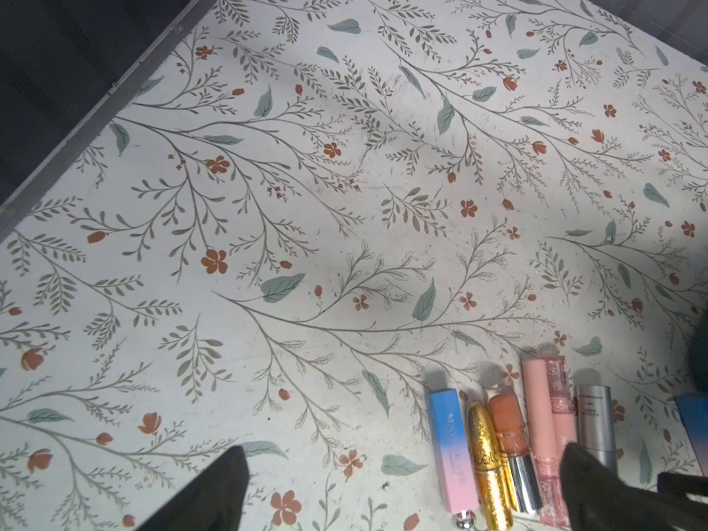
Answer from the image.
How far should the end effector advance along its axis to be level with the gold lipstick at pixel (x=481, y=429)? Tell me briefly. Still 89 mm.
What lateral correction lines the TCP up with the gold lipstick at pixel (x=481, y=429)? Tell me briefly. Probably 55 mm right.
